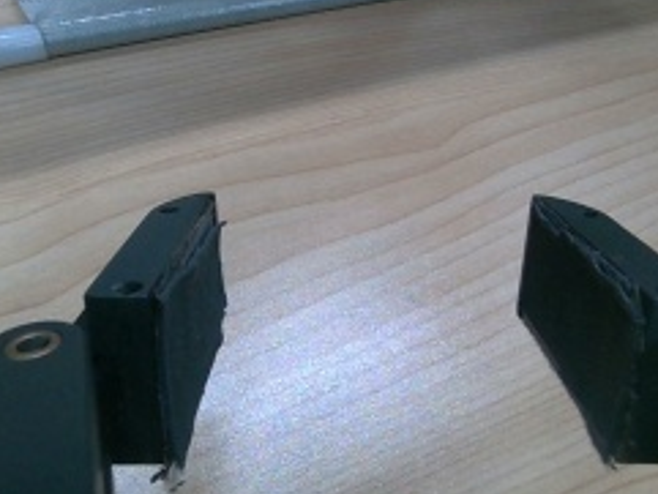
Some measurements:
### What distance separates point 391,200 from the camera?
approx. 189 mm

### So how far away from us is point 427,405 in this picture?
approx. 154 mm

### checking depth order, point 449,69 or point 156,476 nearer the camera?
point 156,476

### Could you check which is nearer to the camera, point 323,173 or point 566,105?
point 323,173

### What's the depth to point 77,214?
approx. 165 mm

